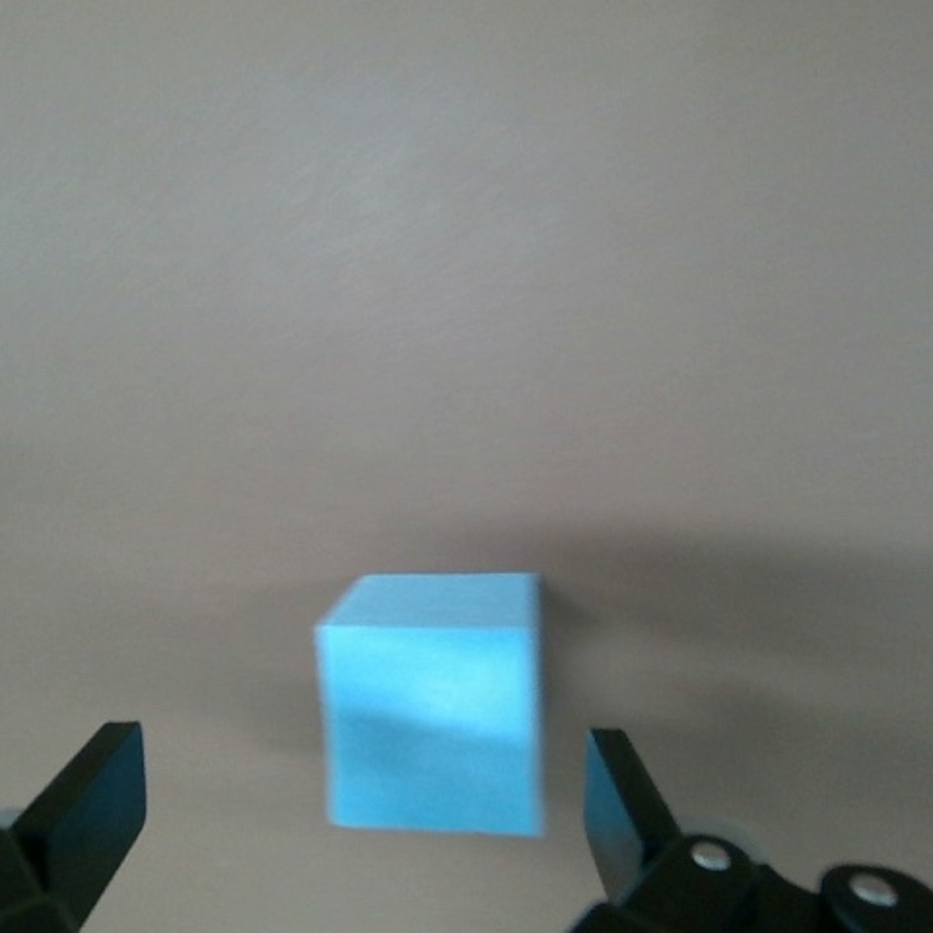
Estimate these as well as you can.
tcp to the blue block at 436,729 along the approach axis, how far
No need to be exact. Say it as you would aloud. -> Four centimetres
